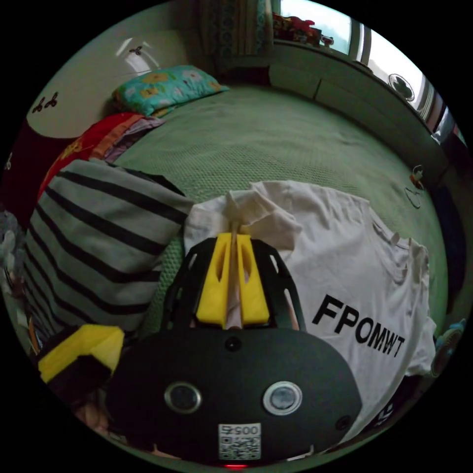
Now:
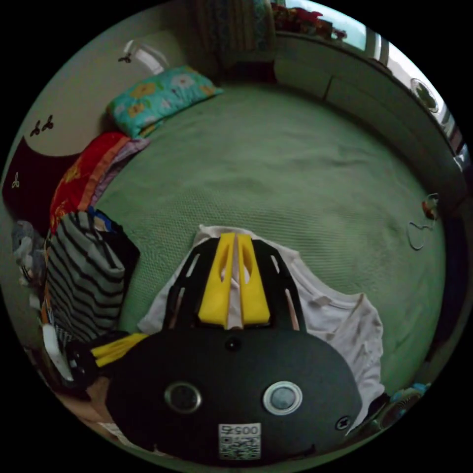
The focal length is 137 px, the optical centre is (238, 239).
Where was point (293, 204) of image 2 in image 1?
[331, 163]
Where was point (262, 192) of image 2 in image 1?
[305, 152]
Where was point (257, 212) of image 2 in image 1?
[309, 164]
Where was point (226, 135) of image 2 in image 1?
[250, 115]
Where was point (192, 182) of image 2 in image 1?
[235, 141]
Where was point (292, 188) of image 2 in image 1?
[324, 153]
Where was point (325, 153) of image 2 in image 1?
[333, 136]
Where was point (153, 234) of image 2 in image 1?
[199, 183]
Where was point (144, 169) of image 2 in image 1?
[166, 138]
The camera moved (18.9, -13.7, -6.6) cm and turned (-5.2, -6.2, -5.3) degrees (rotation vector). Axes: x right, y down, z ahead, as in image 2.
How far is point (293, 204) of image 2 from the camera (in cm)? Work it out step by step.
Same point in image 1: (331, 163)
Lens distortion: too large to triangulate
Depth by eye ~ 33.4 cm
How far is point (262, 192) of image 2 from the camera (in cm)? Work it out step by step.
Same point in image 1: (305, 152)
Lens distortion: too large to triangulate
Depth by eye ~ 34.6 cm
